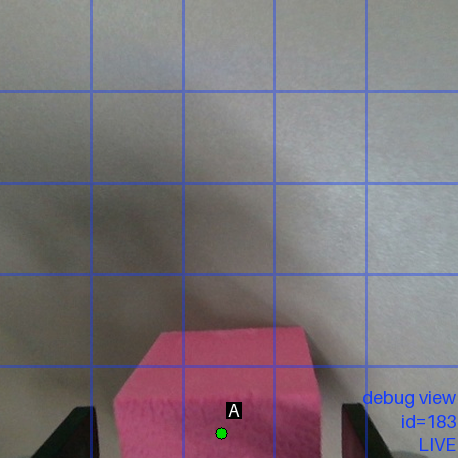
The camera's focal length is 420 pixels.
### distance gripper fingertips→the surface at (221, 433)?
2.0 inches

